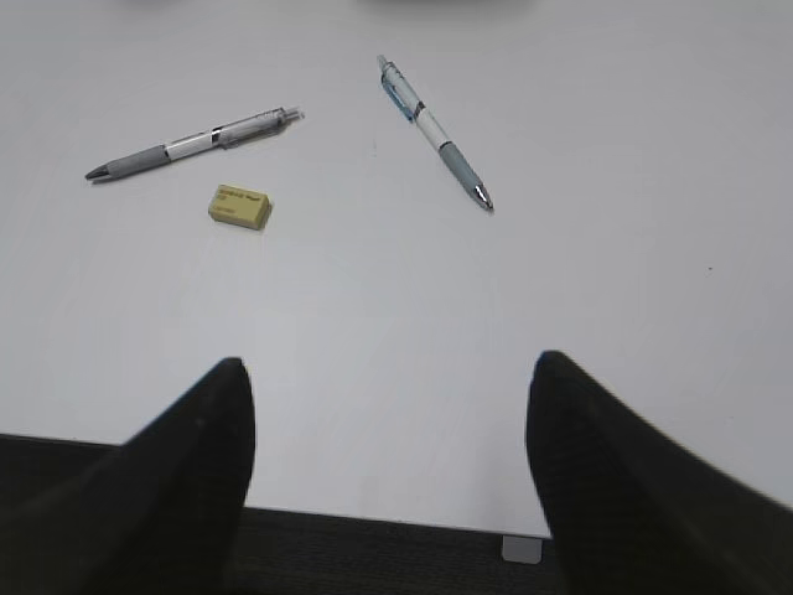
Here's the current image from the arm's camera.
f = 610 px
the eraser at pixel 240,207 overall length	0.037 m.
